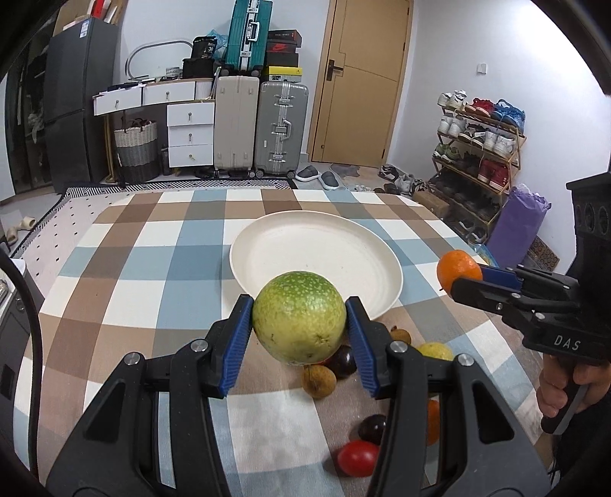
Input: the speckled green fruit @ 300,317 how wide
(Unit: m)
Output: About 0.043 m
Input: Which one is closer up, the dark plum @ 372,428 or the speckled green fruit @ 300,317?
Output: The speckled green fruit
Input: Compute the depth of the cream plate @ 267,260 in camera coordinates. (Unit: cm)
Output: About 27.7 cm
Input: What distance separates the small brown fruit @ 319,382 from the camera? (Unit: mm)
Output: About 143 mm
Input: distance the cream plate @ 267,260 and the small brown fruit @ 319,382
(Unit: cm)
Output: About 16.3 cm
